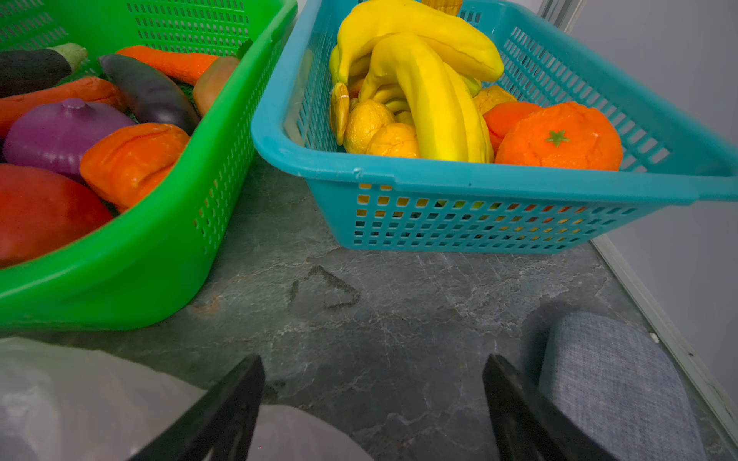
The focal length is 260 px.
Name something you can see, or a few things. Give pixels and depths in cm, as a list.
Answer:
- grey cloth (611, 379): 13.6 cm
- blue basket (479, 187): 10.3 cm

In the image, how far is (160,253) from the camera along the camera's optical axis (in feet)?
0.390

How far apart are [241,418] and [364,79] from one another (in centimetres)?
24.6

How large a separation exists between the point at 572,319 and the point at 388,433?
129mm

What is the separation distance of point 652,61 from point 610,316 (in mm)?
245

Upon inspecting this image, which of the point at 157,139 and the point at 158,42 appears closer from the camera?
the point at 157,139

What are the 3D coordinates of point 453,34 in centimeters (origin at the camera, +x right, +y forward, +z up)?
(6.8, 21.7, 14.7)

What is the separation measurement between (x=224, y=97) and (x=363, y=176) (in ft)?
0.316

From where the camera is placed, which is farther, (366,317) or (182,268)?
(366,317)

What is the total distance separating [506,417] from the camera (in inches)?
3.18

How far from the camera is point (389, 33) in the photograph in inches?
8.28

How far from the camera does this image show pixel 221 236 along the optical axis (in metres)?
0.185

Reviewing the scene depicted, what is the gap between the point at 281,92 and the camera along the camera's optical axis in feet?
0.439

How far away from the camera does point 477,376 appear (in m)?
0.157

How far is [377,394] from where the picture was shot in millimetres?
147

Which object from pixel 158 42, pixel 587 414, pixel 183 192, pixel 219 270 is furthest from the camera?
pixel 158 42

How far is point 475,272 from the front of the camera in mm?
203

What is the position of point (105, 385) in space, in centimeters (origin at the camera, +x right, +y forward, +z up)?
(-14.3, 13.9, -8.2)
